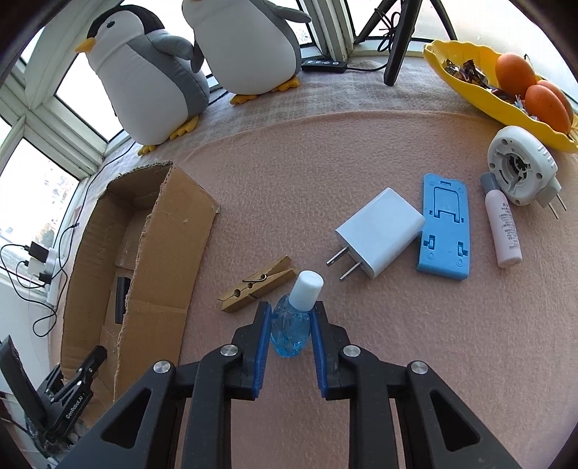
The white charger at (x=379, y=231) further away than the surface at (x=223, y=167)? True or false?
false

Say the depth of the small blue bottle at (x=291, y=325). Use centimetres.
It's roughly 10.8cm from the lens.

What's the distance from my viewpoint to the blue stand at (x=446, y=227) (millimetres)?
The blue stand at (x=446, y=227) sits about 120mm away.

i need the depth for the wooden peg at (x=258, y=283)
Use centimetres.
Roughly 14.4cm.

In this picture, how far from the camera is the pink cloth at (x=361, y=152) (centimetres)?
That's 16.9cm.

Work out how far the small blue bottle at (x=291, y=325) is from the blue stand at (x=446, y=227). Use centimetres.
That's roughly 11.5cm.

